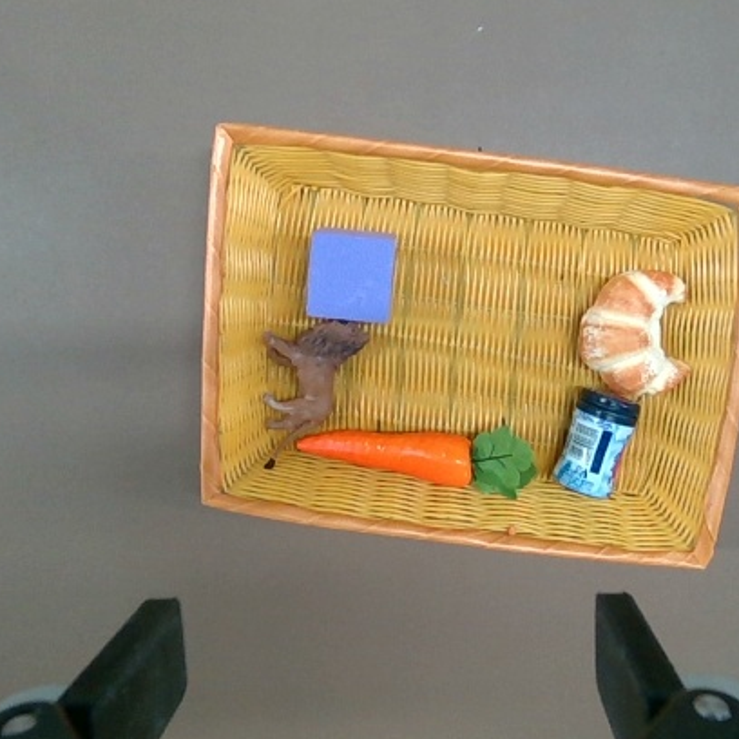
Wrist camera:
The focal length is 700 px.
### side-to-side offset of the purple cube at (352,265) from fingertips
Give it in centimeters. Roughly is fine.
left by 5cm

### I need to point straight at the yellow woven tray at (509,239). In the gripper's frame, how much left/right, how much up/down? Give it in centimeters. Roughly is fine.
right by 7cm / up by 10cm

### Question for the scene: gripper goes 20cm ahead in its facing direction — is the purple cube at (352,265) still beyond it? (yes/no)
yes

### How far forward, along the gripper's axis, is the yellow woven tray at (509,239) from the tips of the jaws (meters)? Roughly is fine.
0.40m

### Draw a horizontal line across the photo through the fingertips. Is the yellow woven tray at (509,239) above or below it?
above

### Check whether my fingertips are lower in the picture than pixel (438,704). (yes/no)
no

